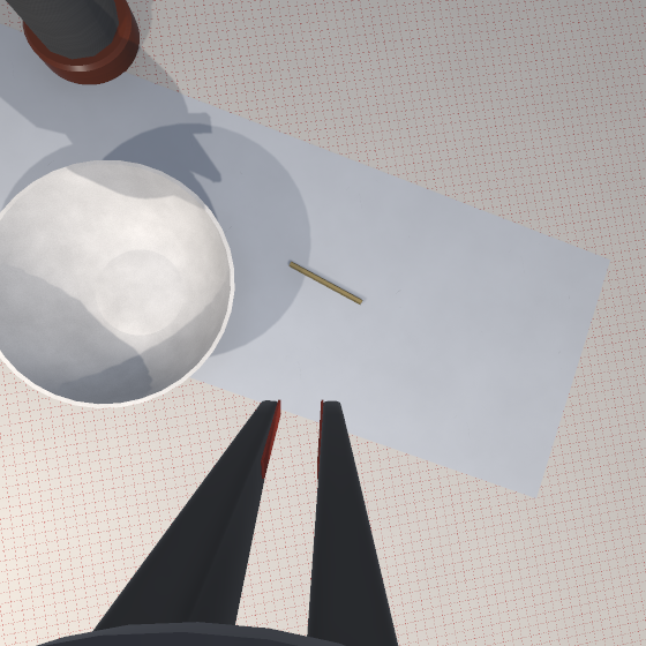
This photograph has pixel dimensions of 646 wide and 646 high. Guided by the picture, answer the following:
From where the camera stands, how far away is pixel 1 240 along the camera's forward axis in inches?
11.01

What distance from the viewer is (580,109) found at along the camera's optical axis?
375mm

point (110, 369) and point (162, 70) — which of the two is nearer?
point (110, 369)

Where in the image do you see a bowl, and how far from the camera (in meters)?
(111, 284), 0.332 meters

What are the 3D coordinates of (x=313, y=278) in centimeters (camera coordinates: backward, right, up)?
(-34.5, -0.9, 4.0)

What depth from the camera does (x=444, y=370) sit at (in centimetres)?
35.3

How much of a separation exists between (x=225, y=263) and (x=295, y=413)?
0.474ft

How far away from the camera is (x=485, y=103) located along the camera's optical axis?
1.208 ft

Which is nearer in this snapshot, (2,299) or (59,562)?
(2,299)

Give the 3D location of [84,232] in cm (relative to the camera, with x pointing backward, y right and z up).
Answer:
(-31.9, -19.8, 7.5)

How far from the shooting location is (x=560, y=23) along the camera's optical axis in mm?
377

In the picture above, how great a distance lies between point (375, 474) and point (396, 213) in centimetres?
23.9

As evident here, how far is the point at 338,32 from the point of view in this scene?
361 mm

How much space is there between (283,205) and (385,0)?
0.224 meters

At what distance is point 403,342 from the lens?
0.352 m

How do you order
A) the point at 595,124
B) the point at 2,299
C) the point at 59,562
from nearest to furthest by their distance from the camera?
the point at 2,299 → the point at 59,562 → the point at 595,124

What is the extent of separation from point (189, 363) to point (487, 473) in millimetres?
281

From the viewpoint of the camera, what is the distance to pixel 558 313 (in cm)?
36.3
